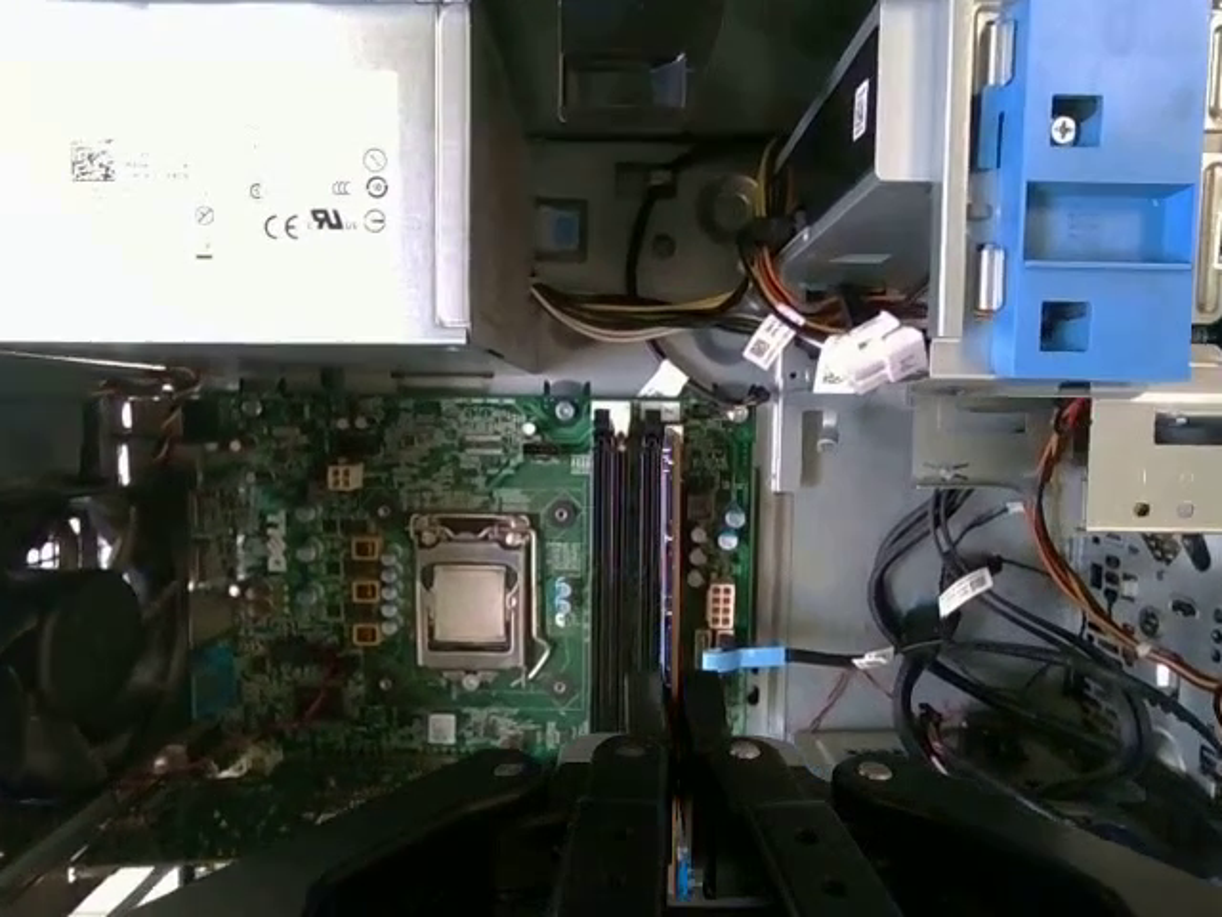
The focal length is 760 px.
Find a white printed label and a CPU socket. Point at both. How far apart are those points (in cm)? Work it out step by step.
White printed label: pixel (974, 583), depth ≈ 29.5 cm
CPU socket: pixel (478, 619), depth ≈ 31.8 cm
Difference across the image ≈ 20.0 cm
Depth difference = 31.8 − 29.5 = 2.3 cm
Distance = √(difference across the image² + depth difference²) = √(20.0² + 2.3²) = 20.1 cm
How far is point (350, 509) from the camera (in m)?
0.319
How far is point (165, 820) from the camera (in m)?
0.281
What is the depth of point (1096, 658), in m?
0.295
